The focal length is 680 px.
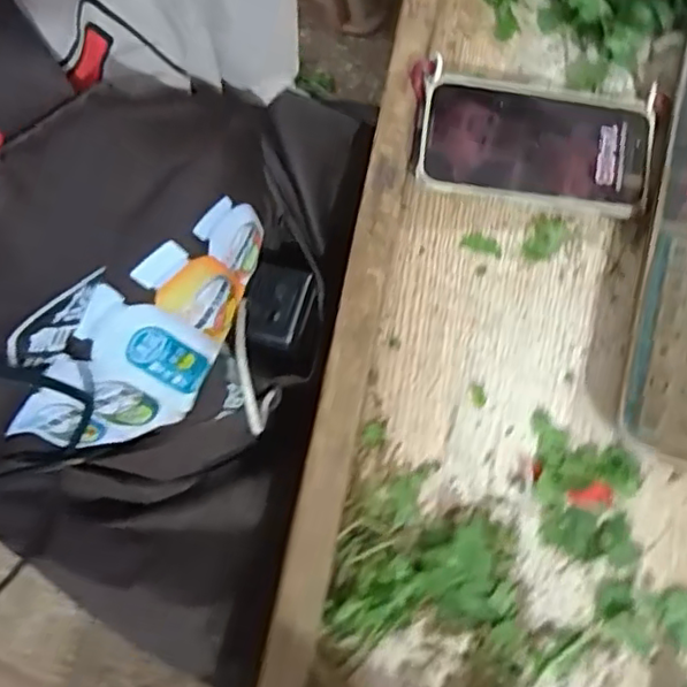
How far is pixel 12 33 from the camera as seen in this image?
0.624 ft

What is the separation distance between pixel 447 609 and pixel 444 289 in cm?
20.5

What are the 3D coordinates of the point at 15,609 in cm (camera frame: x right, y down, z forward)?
(-25.9, 20.5, 62.7)

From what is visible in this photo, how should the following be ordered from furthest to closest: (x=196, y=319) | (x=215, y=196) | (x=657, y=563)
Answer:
(x=657, y=563) → (x=196, y=319) → (x=215, y=196)

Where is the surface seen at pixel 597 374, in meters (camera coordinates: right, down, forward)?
(0.178, 0.020, 0.466)

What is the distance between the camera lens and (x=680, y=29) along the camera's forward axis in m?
0.48

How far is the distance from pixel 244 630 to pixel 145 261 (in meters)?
0.29

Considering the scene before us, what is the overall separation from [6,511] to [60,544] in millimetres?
44

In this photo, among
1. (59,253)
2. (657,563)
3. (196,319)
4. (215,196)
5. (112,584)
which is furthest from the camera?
(112,584)

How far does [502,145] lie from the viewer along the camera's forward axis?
0.46 meters

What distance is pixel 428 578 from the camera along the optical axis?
0.46m

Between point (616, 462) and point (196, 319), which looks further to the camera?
point (616, 462)

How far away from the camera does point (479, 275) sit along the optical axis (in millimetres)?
479

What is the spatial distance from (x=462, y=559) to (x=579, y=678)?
10.5 centimetres

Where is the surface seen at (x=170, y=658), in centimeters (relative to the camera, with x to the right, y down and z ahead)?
(-12.2, 22.5, 56.6)

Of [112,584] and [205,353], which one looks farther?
[112,584]

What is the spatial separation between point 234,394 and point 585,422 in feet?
0.77

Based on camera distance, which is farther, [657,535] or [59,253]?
[657,535]

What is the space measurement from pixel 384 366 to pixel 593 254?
0.557 feet

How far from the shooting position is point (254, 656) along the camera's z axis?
0.53 meters

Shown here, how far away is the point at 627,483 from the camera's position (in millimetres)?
449

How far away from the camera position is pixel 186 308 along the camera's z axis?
0.39 meters

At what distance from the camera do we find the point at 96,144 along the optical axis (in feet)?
0.80
